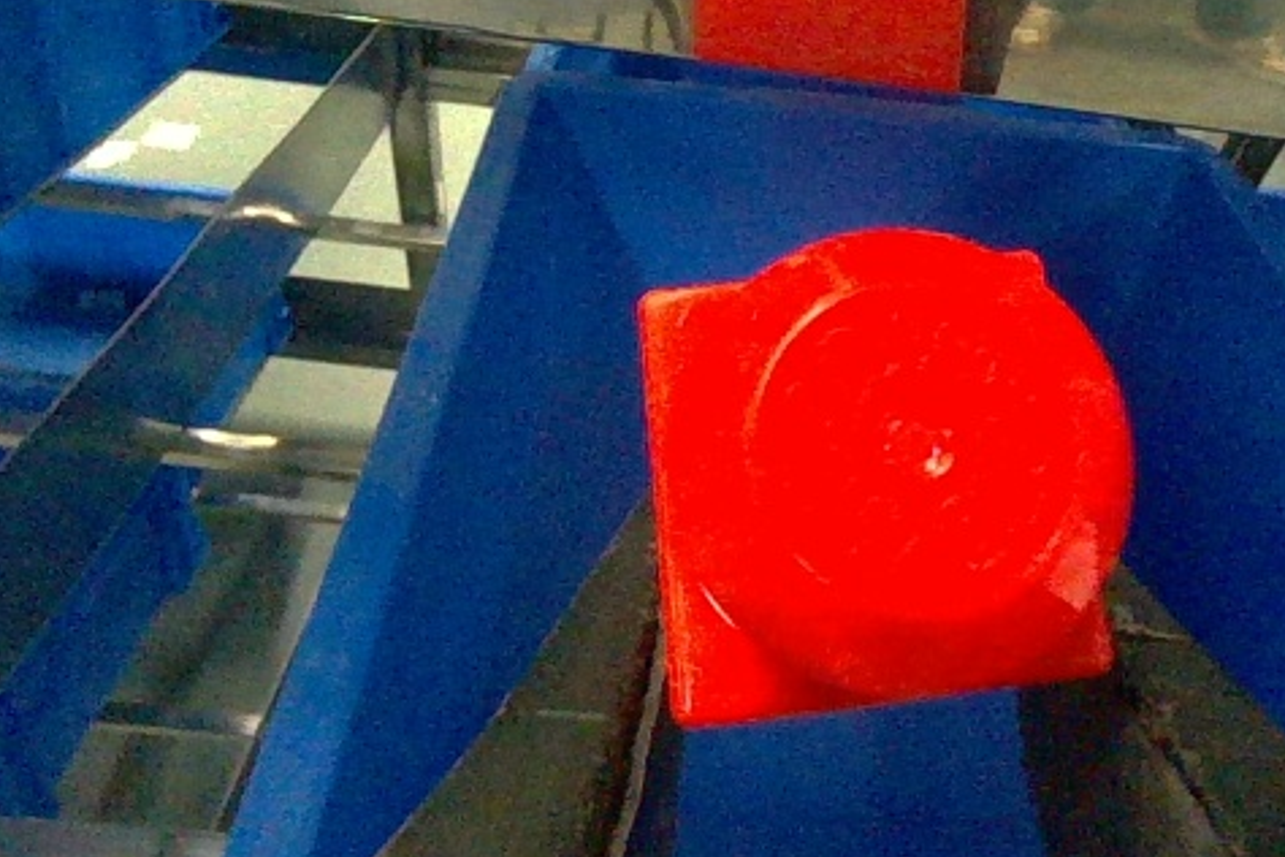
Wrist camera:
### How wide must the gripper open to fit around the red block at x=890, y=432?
0.031 meters

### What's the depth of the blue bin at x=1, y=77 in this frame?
0.627 meters

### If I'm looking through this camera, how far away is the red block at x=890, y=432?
0.068 meters

